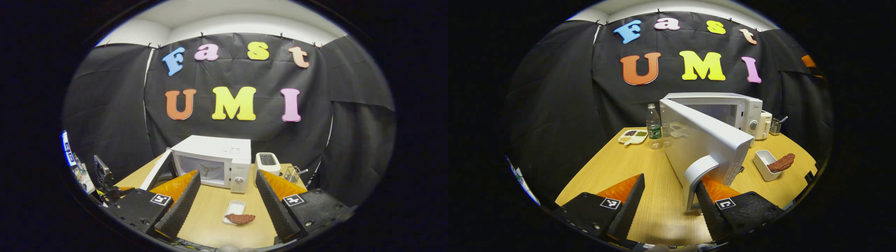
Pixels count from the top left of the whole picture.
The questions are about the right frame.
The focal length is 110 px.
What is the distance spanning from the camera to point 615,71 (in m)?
0.707

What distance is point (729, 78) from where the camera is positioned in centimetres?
76.6

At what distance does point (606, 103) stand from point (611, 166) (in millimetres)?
638

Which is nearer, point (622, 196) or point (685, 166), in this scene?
point (622, 196)

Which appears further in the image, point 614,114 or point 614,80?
point 614,114

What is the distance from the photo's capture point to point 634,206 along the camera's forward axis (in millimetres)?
82

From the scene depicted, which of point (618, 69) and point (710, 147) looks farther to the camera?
point (618, 69)

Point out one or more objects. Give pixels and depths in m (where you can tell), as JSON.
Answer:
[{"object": "wooden table", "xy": [644, 164], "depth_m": 0.410}, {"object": "white microwave", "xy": [728, 108], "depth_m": 0.488}, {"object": "clear water bottle", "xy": [654, 127]}, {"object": "small white tray", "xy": [762, 163], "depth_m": 0.286}]

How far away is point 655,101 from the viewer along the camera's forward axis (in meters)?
0.821

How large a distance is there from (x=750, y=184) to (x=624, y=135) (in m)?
0.689

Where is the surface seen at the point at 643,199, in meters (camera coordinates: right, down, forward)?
(-0.078, 0.232, 0.249)

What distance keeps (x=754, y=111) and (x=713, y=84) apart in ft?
1.767

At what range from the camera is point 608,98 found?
0.779m

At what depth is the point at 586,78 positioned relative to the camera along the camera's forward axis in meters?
0.621

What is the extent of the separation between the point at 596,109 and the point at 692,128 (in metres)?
0.887

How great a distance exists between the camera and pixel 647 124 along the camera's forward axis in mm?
490

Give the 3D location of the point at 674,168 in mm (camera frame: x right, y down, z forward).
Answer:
(10, 156, 350)

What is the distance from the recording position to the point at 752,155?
1.296 ft
